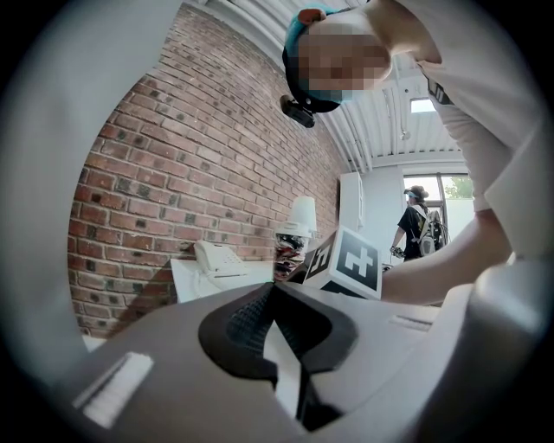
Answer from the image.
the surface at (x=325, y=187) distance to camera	58.6 inches
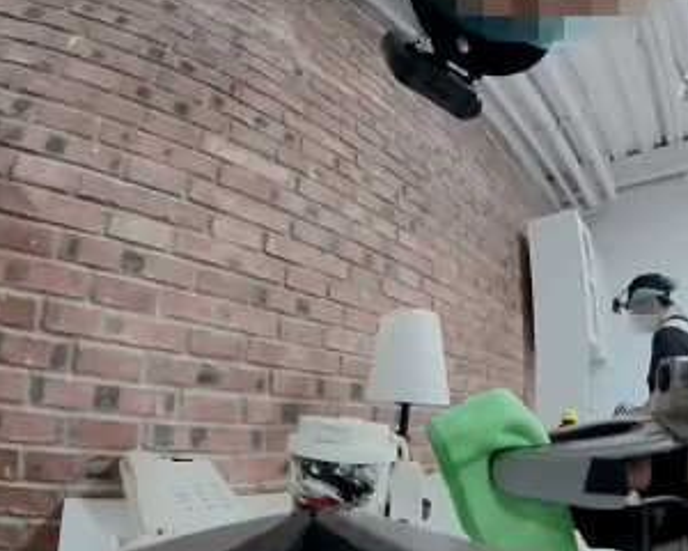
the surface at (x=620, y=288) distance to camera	93.0 inches
